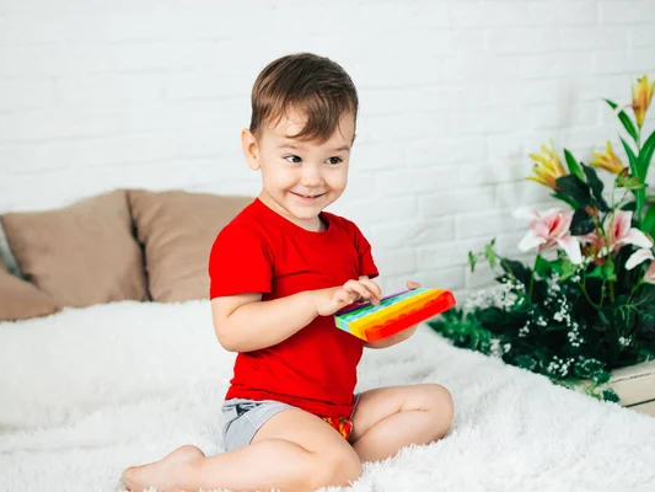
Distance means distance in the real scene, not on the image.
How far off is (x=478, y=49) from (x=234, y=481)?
1704 millimetres

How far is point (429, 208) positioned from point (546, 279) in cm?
41

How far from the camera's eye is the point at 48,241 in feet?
5.94

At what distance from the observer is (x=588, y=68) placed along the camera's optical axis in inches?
100

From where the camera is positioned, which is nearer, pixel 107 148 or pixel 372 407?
pixel 372 407

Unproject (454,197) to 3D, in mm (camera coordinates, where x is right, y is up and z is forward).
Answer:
(399, 153, 2423)

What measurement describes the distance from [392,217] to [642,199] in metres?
0.71

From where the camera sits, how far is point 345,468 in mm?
1108

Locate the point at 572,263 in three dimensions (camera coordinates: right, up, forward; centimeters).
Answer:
(62, -5, 197)

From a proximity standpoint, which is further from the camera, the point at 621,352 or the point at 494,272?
the point at 494,272

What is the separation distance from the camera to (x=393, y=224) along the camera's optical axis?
2.35 metres

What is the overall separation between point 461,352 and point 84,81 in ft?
3.82

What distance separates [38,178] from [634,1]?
1.98 metres

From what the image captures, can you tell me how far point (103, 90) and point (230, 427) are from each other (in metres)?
1.10

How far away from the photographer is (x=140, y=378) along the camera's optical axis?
159cm

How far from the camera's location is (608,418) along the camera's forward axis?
133 cm

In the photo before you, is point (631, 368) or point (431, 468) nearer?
point (431, 468)

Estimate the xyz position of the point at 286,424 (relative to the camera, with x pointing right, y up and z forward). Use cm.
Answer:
(-6, -27, 115)

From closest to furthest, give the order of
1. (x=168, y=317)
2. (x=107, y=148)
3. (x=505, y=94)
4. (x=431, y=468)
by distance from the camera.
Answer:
(x=431, y=468), (x=168, y=317), (x=107, y=148), (x=505, y=94)

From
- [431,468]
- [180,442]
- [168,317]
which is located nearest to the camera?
[431,468]

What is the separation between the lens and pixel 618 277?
214cm

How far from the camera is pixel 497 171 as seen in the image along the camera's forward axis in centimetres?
247

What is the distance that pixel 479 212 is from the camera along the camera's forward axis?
8.11ft
